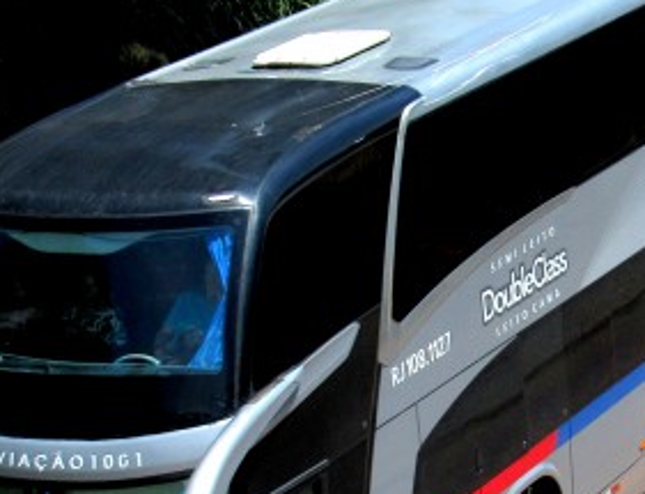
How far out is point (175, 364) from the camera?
1034cm

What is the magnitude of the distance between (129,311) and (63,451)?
774 mm

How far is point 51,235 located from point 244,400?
53.8 inches

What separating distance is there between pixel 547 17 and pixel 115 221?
381 centimetres

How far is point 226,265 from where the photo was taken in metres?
10.5

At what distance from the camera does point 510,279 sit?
12.6 meters

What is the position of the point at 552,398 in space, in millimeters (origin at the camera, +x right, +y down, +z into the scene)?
(1446, 954, 13028)

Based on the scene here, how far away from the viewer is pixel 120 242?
1061 cm

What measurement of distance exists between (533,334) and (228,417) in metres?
3.13

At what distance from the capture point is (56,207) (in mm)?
10796

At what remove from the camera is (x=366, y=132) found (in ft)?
37.5

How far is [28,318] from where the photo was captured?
10655mm

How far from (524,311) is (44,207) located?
3340mm

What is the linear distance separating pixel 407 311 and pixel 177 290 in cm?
170

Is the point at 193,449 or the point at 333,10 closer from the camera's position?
the point at 193,449

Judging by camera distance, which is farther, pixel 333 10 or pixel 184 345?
pixel 333 10

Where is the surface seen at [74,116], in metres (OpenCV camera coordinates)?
(-1.44, -0.76, 12.19)

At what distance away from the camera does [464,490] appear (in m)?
12.2

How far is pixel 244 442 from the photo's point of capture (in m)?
10.1

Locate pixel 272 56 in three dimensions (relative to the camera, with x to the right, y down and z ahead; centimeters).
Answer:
(-31, -115, 1270)
